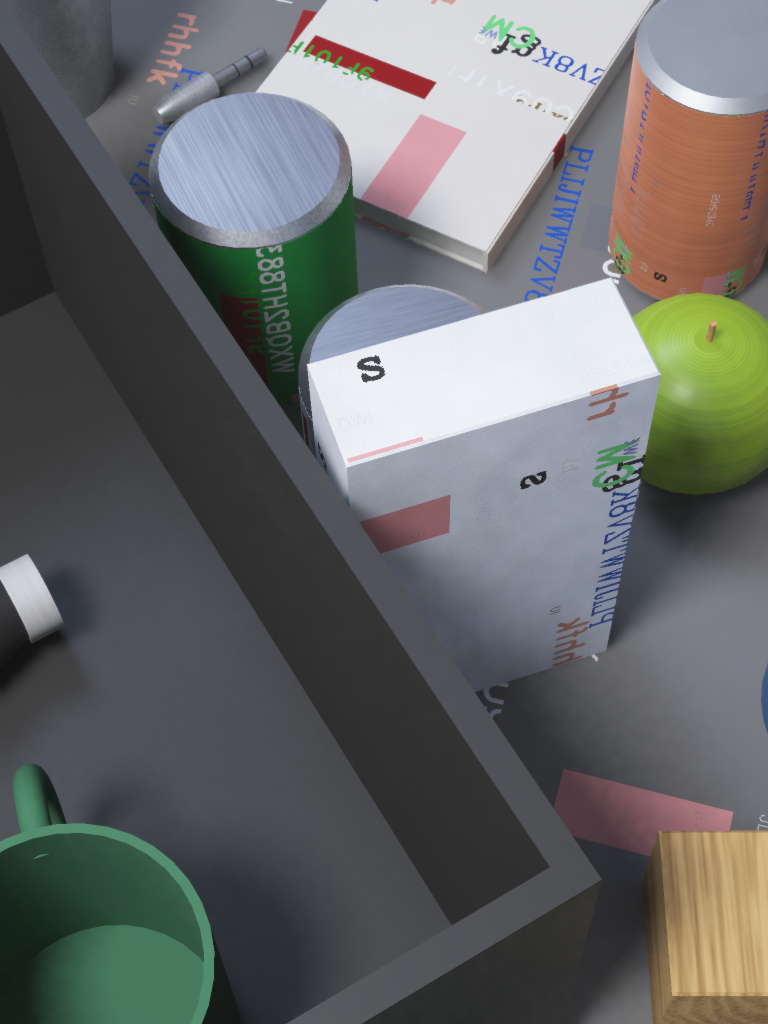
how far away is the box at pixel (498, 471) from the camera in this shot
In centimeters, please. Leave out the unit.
52.6

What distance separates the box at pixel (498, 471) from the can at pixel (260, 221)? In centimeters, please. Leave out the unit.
16.0

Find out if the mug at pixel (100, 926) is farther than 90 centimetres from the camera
no

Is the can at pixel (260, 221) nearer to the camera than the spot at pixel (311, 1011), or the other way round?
spot at pixel (311, 1011)

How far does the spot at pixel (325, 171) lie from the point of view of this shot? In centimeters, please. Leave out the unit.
64.3

